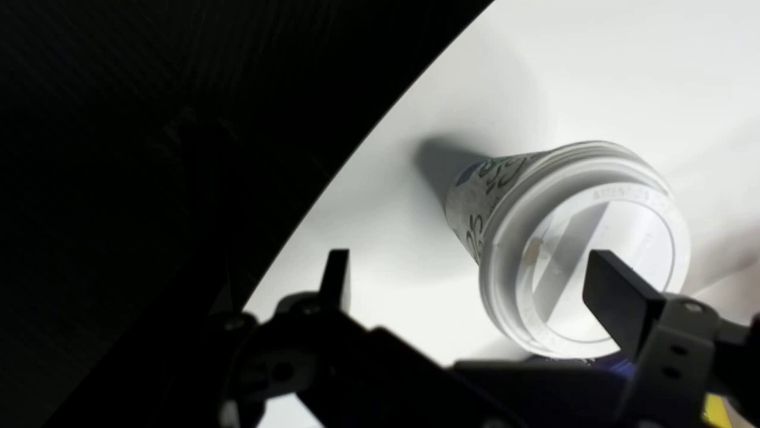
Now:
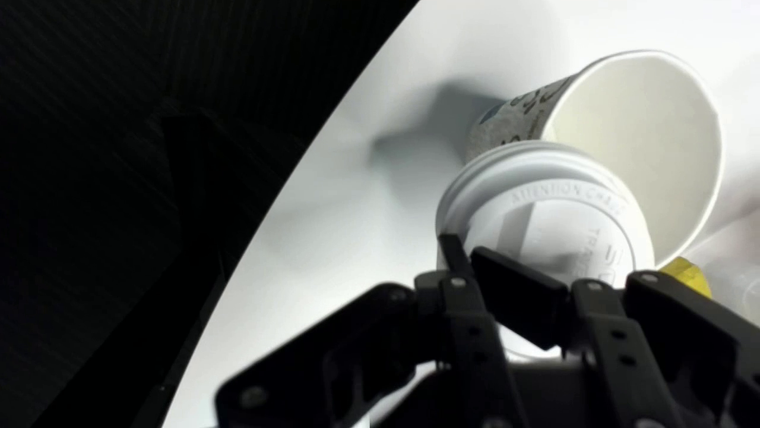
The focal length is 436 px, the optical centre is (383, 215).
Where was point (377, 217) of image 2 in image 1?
[368, 256]
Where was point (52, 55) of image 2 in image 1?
[79, 62]
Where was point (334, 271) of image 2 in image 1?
hidden
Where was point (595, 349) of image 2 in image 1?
on the gripper
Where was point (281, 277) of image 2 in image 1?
hidden
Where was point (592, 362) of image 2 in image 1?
on the gripper
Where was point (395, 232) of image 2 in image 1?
[385, 272]
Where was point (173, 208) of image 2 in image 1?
[185, 214]
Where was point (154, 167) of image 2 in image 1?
[170, 174]
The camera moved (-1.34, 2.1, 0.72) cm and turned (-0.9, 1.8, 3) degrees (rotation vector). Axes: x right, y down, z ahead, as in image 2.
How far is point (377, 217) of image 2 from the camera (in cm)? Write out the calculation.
Same point in image 1: (368, 256)
Lens distortion: small
Corrected for the turn = (368, 256) rotated by (0.9, -1.8, -3) degrees = (356, 250)
Shift in y = 250 - 217 = 33 px
Pixels from centre = 250 - 215 = 35 px
Depth = (focal length * move down - pixels from centre * move ahead) / shift = (436 * 2.1 - 35 * 0.72) / 33 = (915.6 - 25.2) / 33 = 890.4 / 33 = 27.0 cm
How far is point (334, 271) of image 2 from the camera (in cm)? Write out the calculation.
Same point in image 1: hidden, so can't triangulate
Depth by eye: about 27.3 cm
